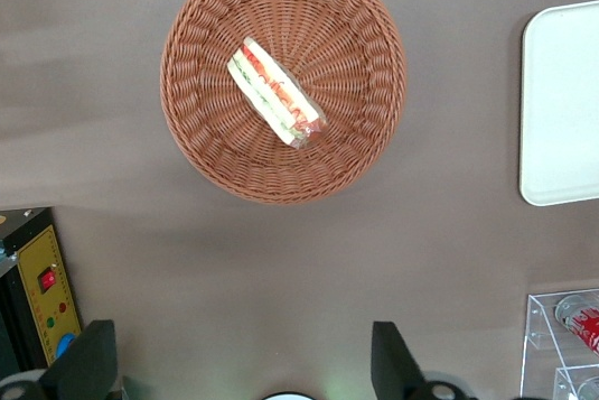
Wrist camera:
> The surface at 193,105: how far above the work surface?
Approximately 0.9 inches
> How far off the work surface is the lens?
Approximately 23.0 inches
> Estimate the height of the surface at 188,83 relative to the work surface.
Approximately 1.0 inches
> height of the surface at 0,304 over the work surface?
Approximately 5.4 inches
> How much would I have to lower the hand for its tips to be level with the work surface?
Approximately 17.5 inches
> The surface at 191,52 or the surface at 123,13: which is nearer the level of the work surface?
The surface at 123,13
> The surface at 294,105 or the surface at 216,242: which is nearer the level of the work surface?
The surface at 216,242
